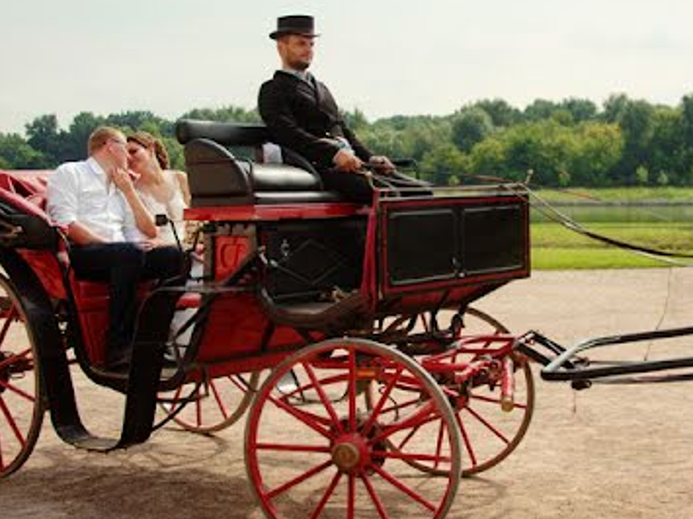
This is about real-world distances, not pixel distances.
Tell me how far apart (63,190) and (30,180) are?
0.72m

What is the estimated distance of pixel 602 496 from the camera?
252 inches

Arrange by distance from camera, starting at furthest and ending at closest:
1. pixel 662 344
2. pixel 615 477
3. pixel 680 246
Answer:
pixel 680 246
pixel 662 344
pixel 615 477

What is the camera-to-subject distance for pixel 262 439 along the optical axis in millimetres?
9030

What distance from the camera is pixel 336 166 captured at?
573 centimetres

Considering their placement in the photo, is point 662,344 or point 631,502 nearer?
point 631,502

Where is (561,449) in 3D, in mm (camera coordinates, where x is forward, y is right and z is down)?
(7598, 1660, 1471)

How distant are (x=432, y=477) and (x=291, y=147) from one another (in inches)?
100

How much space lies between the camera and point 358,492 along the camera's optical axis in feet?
22.7

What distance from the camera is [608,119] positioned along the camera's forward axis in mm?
72357

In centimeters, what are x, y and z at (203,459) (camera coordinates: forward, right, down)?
(782, -101, 147)

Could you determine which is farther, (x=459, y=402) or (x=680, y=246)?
(x=680, y=246)

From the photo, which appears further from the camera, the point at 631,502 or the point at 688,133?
the point at 688,133

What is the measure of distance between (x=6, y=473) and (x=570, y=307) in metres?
9.99

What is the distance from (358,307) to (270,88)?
1427 millimetres

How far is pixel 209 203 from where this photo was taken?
5.87 meters

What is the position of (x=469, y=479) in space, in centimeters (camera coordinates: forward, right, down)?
(697, 87, 152)

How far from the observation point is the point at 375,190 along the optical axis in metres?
5.54

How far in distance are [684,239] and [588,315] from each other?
1462 cm

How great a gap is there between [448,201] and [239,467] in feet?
9.41

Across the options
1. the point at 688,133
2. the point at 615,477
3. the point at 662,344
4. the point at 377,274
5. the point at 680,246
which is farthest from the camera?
the point at 688,133

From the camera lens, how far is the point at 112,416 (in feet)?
31.1

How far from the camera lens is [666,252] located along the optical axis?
20.0 ft
